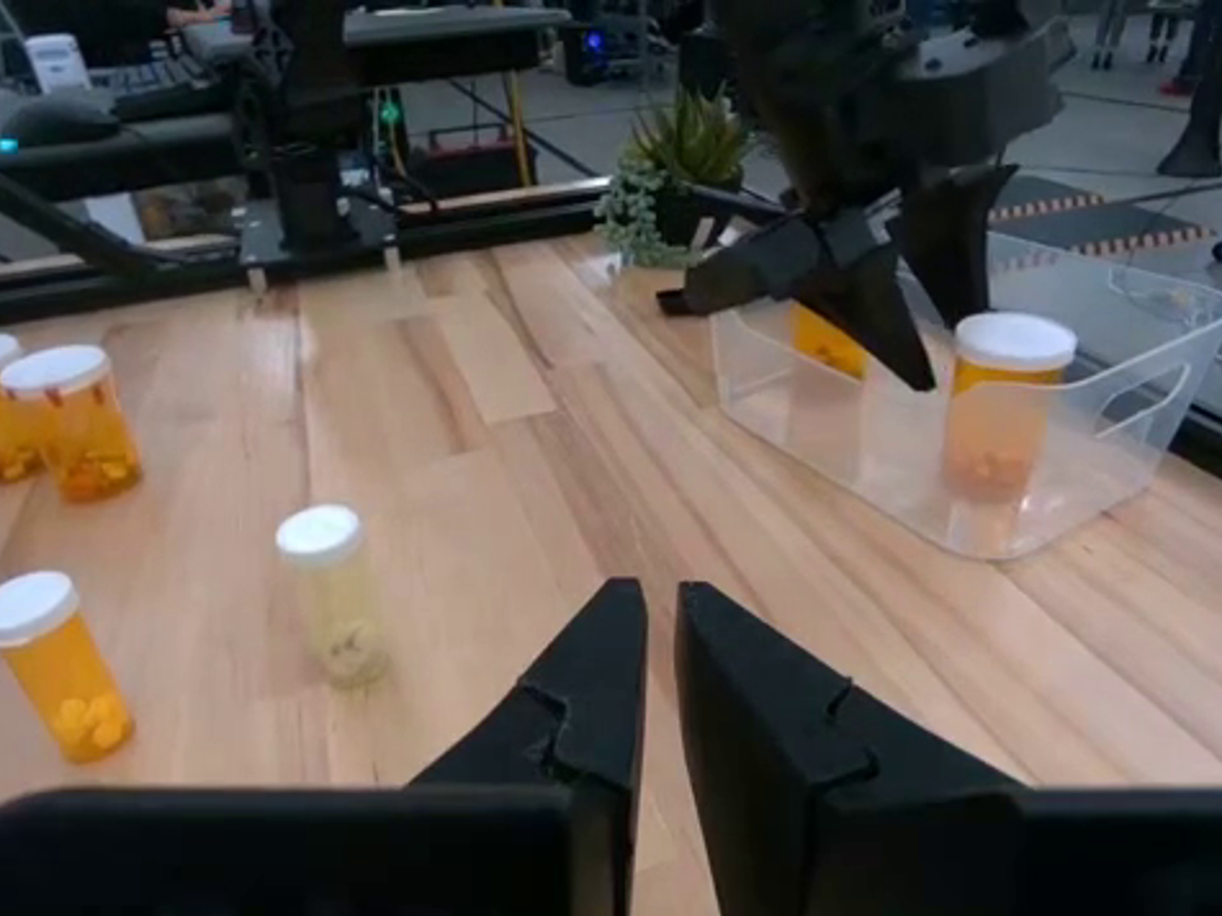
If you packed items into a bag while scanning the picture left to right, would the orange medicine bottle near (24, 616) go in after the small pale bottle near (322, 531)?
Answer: no
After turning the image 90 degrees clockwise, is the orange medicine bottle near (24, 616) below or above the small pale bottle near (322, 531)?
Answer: above
